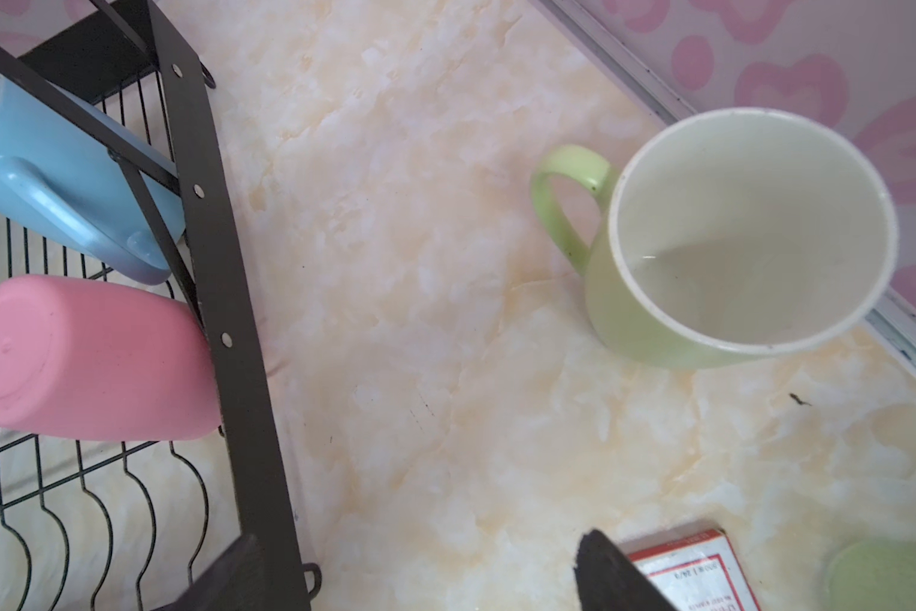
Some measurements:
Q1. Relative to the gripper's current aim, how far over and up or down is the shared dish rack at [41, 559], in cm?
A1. left by 25.1 and down by 16.1

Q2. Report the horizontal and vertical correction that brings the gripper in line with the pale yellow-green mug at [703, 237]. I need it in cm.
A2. right by 14.7 and up by 3.4

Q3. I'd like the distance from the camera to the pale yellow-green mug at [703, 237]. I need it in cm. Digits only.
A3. 20.6

